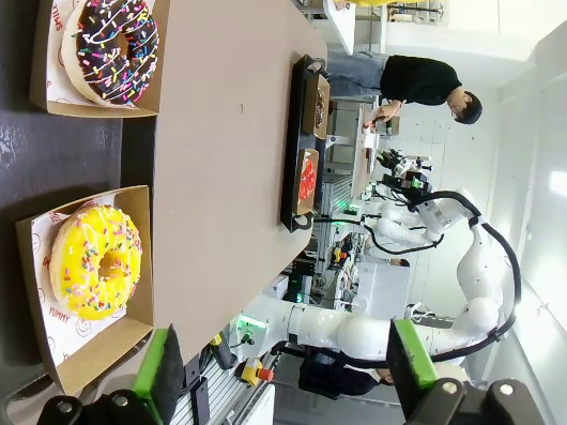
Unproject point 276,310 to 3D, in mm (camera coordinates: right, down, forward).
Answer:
(-20, 270, 1040)

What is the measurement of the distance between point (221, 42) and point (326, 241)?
2.105m

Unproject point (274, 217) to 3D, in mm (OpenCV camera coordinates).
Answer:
(-19, 11, 787)

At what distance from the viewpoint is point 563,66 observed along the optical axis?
2539mm

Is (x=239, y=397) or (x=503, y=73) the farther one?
(x=503, y=73)

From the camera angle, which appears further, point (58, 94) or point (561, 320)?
point (561, 320)

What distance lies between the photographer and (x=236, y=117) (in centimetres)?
55.8

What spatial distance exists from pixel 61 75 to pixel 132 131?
0.098 m

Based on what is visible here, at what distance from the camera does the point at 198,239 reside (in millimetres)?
499

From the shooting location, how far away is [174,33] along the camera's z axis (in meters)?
0.377

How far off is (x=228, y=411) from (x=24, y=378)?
0.969m

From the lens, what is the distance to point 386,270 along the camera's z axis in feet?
8.292

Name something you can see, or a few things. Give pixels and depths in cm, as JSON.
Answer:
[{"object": "yellow donut", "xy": [95, 260], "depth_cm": 26.1}, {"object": "chocolate donut", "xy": [113, 31], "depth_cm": 23.3}]

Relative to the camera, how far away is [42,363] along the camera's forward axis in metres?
0.253

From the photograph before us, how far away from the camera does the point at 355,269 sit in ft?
9.004

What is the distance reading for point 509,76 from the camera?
12.133 feet

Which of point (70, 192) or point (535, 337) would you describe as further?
point (535, 337)

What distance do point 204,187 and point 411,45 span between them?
3892 mm
